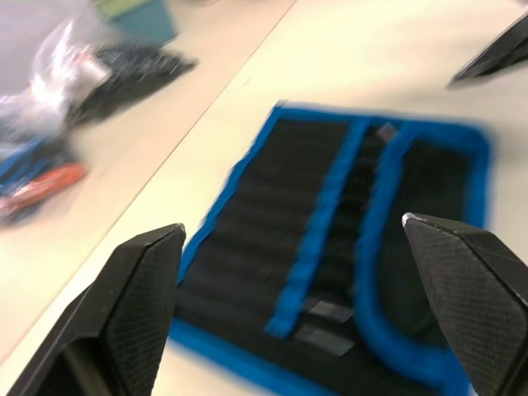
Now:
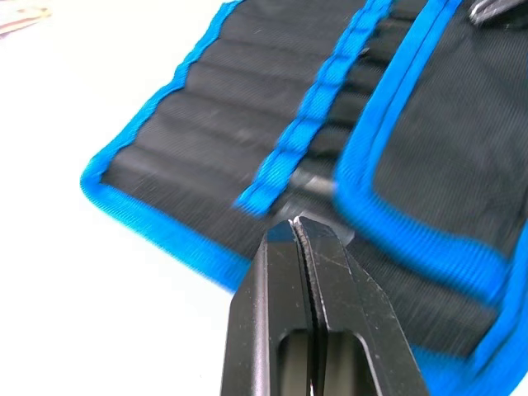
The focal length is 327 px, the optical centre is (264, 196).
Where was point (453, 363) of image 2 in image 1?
out of view
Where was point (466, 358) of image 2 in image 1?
out of view
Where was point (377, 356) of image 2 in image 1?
out of view
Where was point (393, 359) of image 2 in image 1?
out of view
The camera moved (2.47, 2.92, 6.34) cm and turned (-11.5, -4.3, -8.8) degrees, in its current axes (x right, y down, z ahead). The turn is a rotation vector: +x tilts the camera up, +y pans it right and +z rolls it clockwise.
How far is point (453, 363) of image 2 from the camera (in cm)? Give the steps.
In image 1: out of view, so can't triangulate
Depth by eye ≈ 8.0 cm
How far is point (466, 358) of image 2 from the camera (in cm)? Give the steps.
In image 1: out of view, so can't triangulate
Depth by eye ≈ 8.0 cm
